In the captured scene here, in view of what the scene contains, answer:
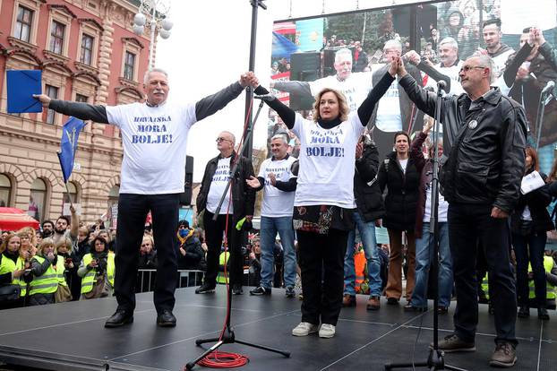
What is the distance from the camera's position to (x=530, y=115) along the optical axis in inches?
956

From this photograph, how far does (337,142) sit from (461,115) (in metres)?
0.92

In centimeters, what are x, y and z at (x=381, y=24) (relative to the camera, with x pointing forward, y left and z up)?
(2994, -607, 951)

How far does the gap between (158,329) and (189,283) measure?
196 inches

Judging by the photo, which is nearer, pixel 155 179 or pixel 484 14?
pixel 155 179

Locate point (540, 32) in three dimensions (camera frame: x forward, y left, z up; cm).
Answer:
(2503, -1296, 756)

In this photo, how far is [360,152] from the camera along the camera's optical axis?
509 cm

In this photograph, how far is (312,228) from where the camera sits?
3.81 m

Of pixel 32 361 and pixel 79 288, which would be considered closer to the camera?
pixel 32 361

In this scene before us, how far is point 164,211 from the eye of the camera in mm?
4043

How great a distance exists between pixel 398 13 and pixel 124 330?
28923 millimetres

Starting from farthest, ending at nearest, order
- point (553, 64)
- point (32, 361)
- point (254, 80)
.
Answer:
point (553, 64)
point (254, 80)
point (32, 361)

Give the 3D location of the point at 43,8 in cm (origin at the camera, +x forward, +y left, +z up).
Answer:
(2505, 1164, 876)

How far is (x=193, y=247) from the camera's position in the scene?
8906 millimetres

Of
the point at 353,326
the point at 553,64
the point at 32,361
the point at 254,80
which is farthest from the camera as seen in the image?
the point at 553,64

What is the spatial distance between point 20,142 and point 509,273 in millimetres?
24825

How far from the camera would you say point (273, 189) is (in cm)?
603

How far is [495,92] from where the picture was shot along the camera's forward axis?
10.9 ft

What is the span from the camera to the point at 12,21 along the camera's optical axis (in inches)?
923

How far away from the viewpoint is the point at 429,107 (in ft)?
11.7

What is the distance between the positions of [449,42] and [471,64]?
26125 mm

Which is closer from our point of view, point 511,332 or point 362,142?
point 511,332

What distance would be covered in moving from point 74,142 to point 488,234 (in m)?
11.3
